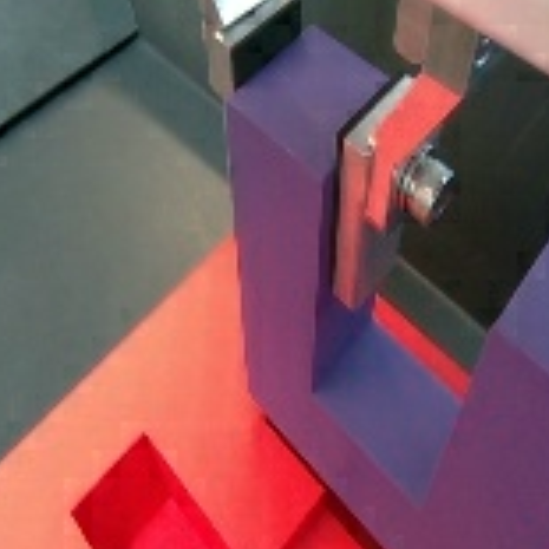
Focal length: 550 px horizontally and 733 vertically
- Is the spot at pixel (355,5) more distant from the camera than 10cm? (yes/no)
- Yes.
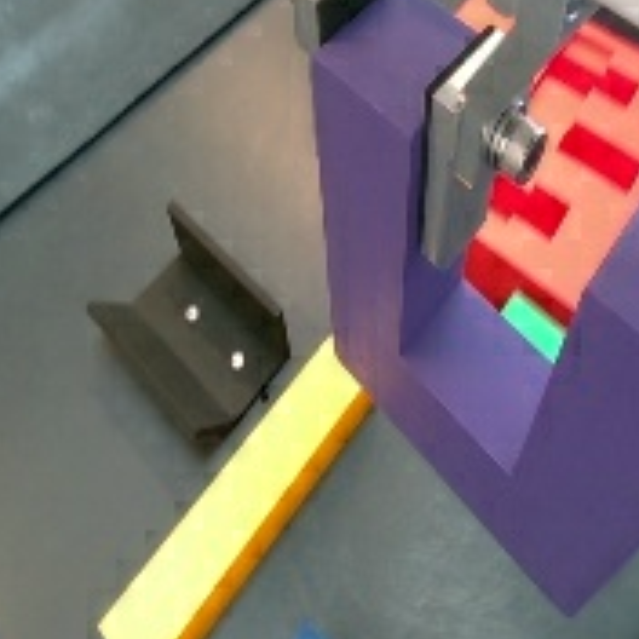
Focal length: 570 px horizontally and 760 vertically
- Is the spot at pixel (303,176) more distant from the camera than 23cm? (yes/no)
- Yes.
